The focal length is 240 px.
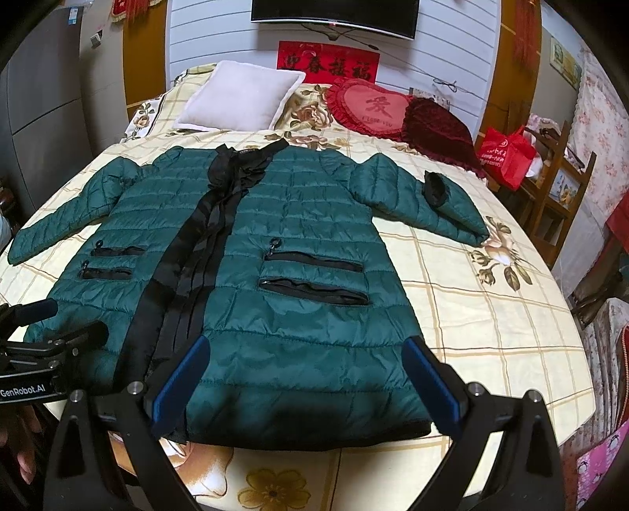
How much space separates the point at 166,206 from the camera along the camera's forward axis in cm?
31.8

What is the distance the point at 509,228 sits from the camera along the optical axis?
0.445 meters

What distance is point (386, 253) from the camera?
0.281 m

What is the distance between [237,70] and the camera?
0.687 meters

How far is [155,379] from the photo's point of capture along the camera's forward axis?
0.219 ft

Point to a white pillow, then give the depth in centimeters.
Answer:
(240, 98), 68.7 centimeters

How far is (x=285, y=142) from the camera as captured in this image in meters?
0.502

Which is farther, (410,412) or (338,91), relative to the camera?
(338,91)

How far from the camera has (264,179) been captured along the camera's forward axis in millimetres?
394

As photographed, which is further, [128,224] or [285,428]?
[128,224]

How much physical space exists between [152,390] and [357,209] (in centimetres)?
34.0

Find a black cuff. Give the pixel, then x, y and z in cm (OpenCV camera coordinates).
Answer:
(434, 191), at (24.3, -14.3, 38.5)

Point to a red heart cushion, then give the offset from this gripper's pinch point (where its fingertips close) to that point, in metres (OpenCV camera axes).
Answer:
(374, 106), offset (0.309, -0.753, 0.732)

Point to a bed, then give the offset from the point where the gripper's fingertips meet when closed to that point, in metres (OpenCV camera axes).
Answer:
(472, 315), offset (0.216, 0.024, 0.123)

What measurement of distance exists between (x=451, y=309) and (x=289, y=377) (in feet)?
0.717

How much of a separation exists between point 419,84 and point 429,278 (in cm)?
112.5

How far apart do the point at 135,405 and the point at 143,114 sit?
118.6 centimetres

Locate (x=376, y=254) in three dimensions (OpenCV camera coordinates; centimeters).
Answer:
(8.6, -1.7, 27.9)

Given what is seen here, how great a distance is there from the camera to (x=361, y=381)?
0.167 m

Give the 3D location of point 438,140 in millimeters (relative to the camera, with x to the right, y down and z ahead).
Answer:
(609, -582, 857)
